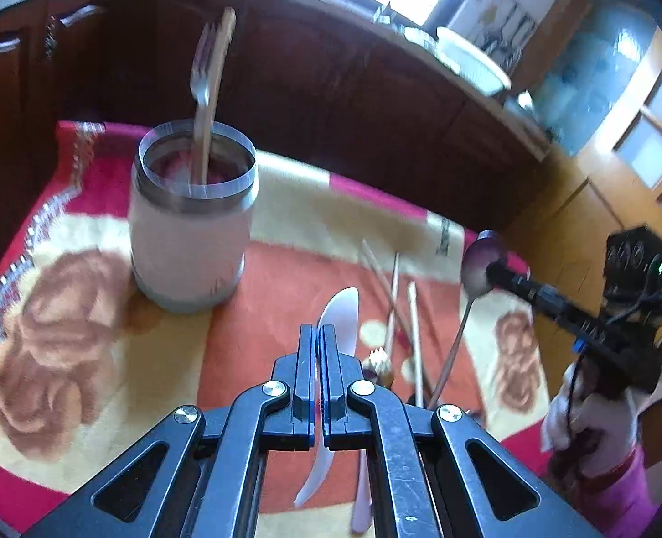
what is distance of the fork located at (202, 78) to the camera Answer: Depth: 15.9 centimetres.
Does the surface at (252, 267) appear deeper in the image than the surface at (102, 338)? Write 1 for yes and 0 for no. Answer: 1
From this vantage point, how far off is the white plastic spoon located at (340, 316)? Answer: Its depth is about 12.9 centimetres.
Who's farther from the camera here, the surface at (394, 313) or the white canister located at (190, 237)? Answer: The surface at (394, 313) is farther.
